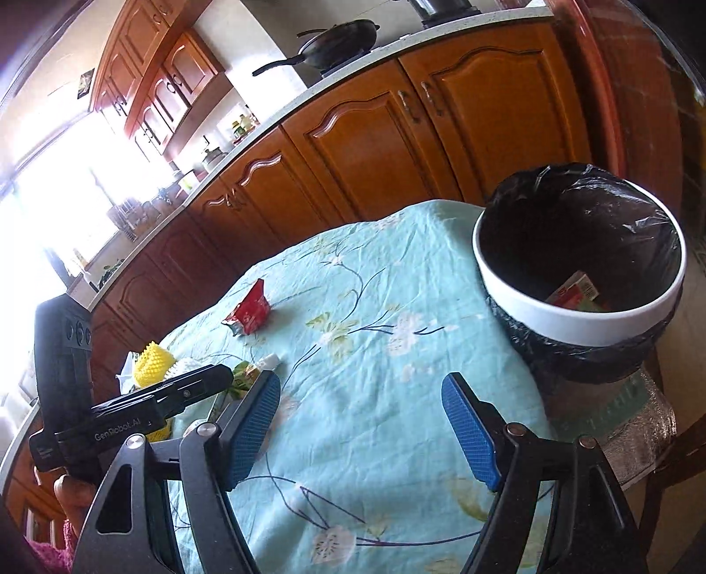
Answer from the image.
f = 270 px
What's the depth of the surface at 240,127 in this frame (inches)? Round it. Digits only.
50
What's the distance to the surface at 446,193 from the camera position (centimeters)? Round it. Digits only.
77
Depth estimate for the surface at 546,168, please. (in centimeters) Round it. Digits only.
20
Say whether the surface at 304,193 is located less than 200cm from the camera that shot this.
yes
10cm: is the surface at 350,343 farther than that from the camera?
yes
